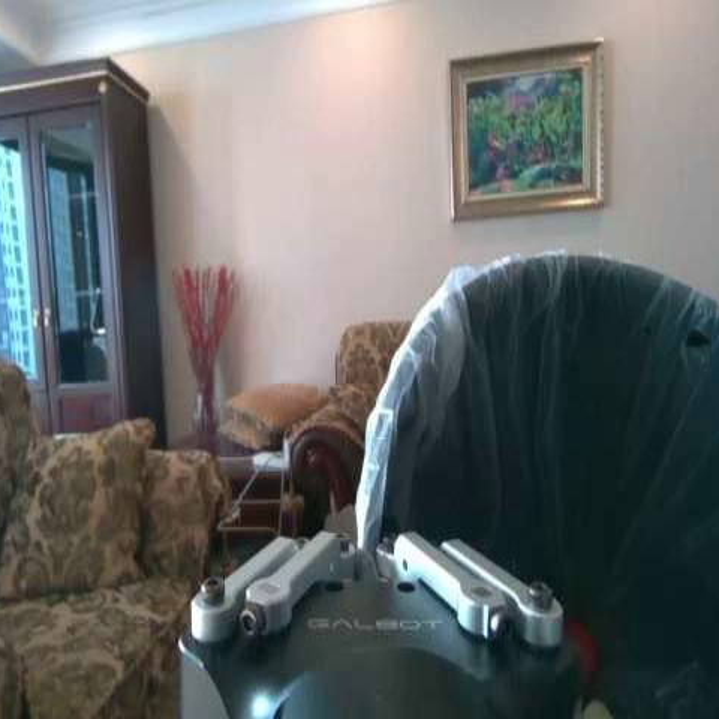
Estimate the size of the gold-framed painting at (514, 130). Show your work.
Physical size ≈ 76.5 cm
Opposite edges: (453, 131), (603, 129)
Size in pixels = √((603 − 453)² + (131 − 129)²) = 150 px
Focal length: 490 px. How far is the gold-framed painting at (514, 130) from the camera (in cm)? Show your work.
Depth = focal length × physical size / size in pixels = 490 × 76.5 / 150 = 249.9 cm
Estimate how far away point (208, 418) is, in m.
2.761
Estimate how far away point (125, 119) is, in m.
2.692
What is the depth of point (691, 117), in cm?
245.6
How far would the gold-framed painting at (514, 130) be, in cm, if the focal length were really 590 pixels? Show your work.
Depth = focal length × physical size / size in pixels = 590 × 76.5 / 150 = 300.9 cm
